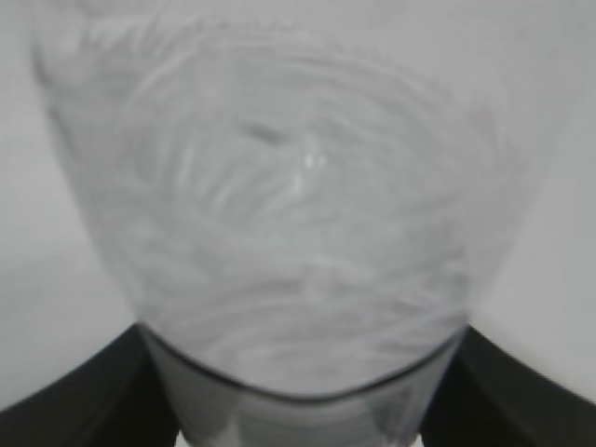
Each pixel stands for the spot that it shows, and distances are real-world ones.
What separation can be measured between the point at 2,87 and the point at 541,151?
51.2 centimetres

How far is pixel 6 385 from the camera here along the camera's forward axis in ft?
0.90

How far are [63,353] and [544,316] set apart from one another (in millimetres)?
376

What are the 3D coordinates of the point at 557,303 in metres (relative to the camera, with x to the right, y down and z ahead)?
(0.215, 0.081, 0.386)

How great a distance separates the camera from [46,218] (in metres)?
0.39

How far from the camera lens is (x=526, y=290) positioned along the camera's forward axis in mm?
400

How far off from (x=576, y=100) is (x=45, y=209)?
0.45 meters

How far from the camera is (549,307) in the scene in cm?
39.1

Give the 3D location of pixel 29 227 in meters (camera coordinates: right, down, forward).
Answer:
(-0.221, 0.017, 0.376)

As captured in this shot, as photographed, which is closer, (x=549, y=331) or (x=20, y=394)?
(x=20, y=394)

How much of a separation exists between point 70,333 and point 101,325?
0.02 metres

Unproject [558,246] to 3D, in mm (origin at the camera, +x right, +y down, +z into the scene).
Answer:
(208, 32, 372)

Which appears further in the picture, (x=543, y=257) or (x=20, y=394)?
(x=543, y=257)

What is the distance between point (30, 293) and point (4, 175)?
146 millimetres

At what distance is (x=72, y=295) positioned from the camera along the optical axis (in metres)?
0.34

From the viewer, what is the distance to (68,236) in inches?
15.01

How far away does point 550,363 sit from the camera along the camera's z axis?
40.2cm

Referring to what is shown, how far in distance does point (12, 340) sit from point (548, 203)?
399 mm

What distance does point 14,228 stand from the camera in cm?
37.1

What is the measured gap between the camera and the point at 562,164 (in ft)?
1.18
